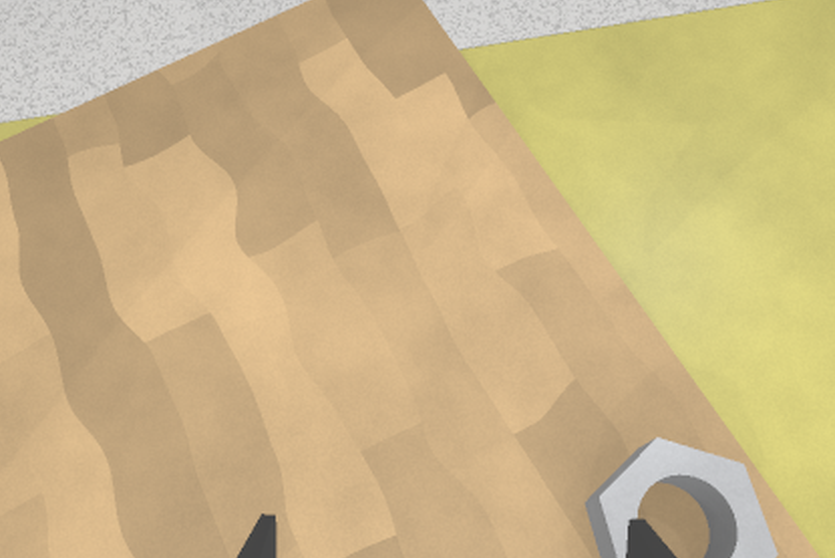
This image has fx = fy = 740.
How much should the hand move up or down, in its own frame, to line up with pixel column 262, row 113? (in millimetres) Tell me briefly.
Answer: Looks like 79 mm up.
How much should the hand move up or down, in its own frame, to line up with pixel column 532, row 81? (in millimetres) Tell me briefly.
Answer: Looks like 90 mm up.
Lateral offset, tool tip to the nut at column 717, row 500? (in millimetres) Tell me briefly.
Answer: 73 mm to the right, roughly.
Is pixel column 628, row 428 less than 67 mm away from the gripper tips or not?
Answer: no
